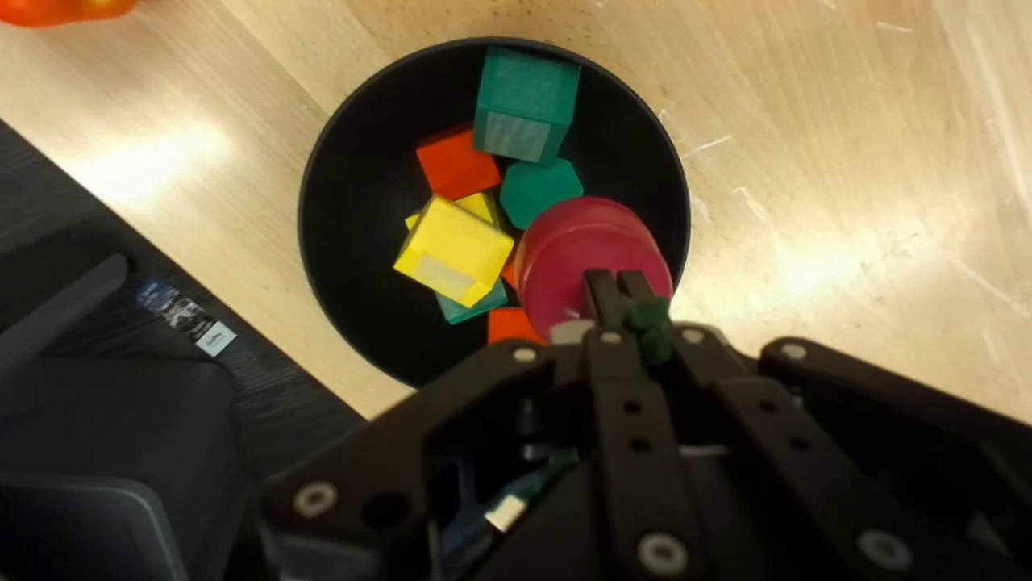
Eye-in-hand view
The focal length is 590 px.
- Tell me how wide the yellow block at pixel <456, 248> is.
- 0.045 metres
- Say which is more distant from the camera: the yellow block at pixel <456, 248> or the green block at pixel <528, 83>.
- the yellow block
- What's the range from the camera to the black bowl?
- 0.269 metres
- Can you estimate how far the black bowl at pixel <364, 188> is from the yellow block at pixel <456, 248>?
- 0.050 metres
